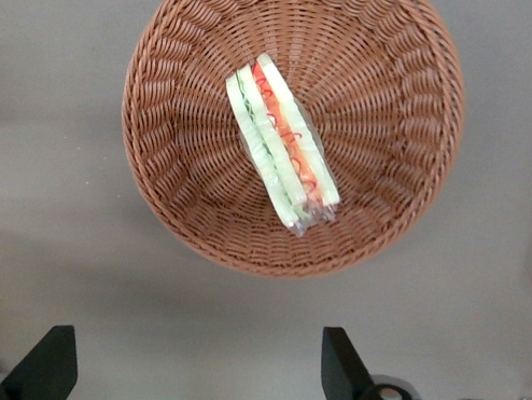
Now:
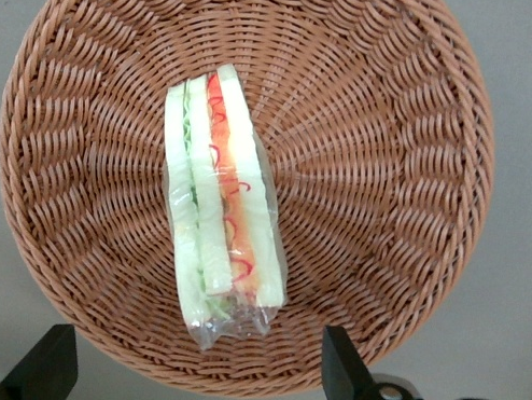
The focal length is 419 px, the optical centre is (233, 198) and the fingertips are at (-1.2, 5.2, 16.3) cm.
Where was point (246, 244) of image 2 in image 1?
[309, 171]
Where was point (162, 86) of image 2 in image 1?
[219, 78]
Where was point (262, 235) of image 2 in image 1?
[317, 163]
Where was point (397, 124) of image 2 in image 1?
[391, 60]
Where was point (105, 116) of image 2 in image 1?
[183, 110]
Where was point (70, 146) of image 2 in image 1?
[166, 136]
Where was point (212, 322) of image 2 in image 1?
[300, 221]
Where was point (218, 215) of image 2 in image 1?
[286, 158]
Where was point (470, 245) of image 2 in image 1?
[457, 134]
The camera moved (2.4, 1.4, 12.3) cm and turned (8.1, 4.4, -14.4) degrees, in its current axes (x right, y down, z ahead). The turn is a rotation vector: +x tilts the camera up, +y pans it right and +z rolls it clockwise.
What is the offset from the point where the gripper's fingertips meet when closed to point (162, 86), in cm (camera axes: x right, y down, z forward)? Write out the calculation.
Match in image 1: (219, 78)
Lens distortion: small
Corrected for the turn = (219, 78) rotated by (-8.1, -4.4, 14.4) degrees = (210, 135)
Disparity in y = 135 - 86 = 49 px
Pixels from centre = 135 - 198 = -63 px
Depth = (focal length * move down - pixels from centre * move ahead) / disparity = (419 * 1.4 - (-63) * 12.3) / 49 = (586.6 - (-774.9)) / 49 = 1361.5 / 49 = 27.8 cm
Right of the camera = (x - centre x) * depth / focal length = (162 - 233) * 27.8 / 419 = -4.7 cm
Down from the camera = (y - centre y) * depth / focal length = (86 - 198) * 27.8 / 419 = -7.4 cm
From the fingertips = (right, down, depth) - fingertips = (-4.7, -7.4, 27.8) - (-1.2, 5.2, 16.3) = (-3.5, -12.6, 11.5) cm
Between the fingers? no
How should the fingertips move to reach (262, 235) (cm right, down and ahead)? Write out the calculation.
Match in image 1: (317, 163)
Lens distortion: small
Corrected for the turn = (317, 163) rotated by (-8.1, -4.4, 14.4) degrees = (283, 240)
Disparity in x = 283 - 262 = 21 px
Pixels from centre = 283 - 233 = 50 px
Depth = (focal length * move right - pixels from centre * move ahead) / disparity = (419 * 2.4 - 50 * 12.3) / 21 = (1005.6 - 615) / 21 = 390.6 / 21 = 18.6 cm
Right of the camera = (x - centre x) * depth / focal length = (262 - 233) * 18.6 / 419 = 1.3 cm
Down from the camera = (y - centre y) * depth / focal length = (235 - 198) * 18.6 / 419 = 1.6 cm
From the fingertips = (right, down, depth) - fingertips = (1.3, 1.6, 18.6) - (-1.2, 5.2, 16.3) = (2.5, -3.6, 2.3) cm
Between the fingers? no
